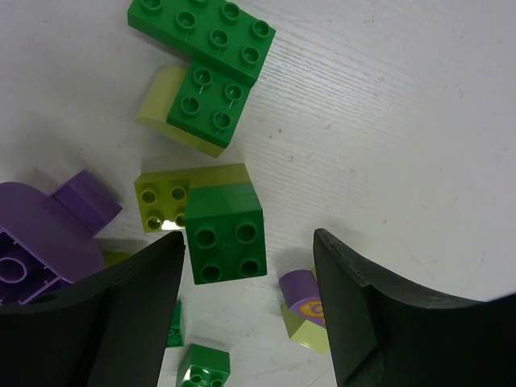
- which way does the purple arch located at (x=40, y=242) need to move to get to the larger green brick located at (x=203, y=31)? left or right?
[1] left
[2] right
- 2
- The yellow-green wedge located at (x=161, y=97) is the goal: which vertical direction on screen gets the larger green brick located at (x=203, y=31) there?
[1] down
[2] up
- 1
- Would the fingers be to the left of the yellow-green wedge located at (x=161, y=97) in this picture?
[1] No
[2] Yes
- 1
